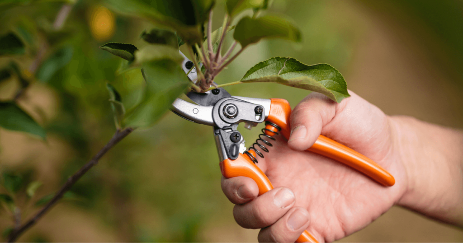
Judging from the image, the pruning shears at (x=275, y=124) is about 188 mm long.
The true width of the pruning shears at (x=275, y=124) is 67 mm.
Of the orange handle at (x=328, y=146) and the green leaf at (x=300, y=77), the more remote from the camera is the orange handle.
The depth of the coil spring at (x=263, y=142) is 275 mm.
